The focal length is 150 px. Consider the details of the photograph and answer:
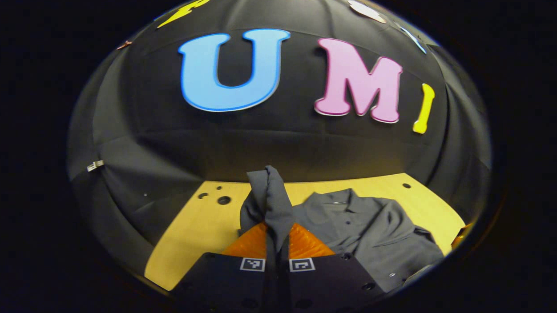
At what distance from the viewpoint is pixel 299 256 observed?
0.070 meters

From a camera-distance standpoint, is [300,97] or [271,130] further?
[271,130]

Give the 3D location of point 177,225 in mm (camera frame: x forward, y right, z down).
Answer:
(314, -320, 245)

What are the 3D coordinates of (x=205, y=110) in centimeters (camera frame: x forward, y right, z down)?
(36.2, -21.5, -15.7)

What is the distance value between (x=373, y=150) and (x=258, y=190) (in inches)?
21.11

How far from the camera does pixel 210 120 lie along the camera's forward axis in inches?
15.57

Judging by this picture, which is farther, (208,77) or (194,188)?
(194,188)

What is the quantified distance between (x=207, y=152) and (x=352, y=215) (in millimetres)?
555

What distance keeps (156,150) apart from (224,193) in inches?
14.15

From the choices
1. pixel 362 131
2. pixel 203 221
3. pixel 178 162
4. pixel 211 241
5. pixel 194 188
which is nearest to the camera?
pixel 211 241

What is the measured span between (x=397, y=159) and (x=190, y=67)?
0.937 m

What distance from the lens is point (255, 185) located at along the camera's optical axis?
14.0cm

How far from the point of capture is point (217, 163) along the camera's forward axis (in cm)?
51.0

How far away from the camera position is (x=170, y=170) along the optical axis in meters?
0.485

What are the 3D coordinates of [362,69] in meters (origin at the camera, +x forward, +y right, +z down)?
(0.311, 0.266, -0.315)

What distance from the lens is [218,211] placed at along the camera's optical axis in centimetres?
41.2

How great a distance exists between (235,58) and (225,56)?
3.3 centimetres

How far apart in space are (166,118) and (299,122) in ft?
1.497

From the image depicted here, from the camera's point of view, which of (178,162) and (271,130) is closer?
(271,130)

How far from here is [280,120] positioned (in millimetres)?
413

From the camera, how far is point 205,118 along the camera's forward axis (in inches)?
15.32

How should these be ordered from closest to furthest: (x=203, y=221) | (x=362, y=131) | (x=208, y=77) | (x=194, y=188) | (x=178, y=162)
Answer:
(x=208, y=77)
(x=203, y=221)
(x=362, y=131)
(x=178, y=162)
(x=194, y=188)

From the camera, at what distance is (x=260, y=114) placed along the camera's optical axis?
397mm
